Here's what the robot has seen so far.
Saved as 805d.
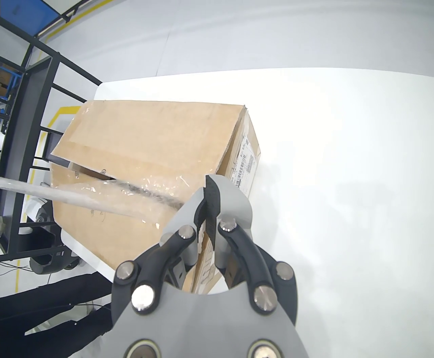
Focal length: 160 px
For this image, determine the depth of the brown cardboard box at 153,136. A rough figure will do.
21cm
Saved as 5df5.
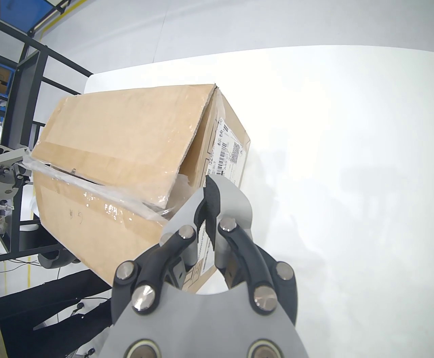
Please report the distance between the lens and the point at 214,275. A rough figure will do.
30cm
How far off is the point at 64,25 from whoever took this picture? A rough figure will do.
203cm
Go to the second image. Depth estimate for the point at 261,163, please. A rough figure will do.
28cm
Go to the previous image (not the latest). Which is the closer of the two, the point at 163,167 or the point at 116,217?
The point at 163,167
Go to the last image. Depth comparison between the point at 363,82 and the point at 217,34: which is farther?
The point at 217,34
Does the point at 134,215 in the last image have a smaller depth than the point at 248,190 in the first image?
Yes
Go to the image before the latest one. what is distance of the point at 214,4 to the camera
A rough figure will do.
122cm
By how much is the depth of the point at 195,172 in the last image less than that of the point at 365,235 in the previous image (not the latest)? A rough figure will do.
10cm
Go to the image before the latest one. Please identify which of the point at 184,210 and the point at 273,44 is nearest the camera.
The point at 184,210
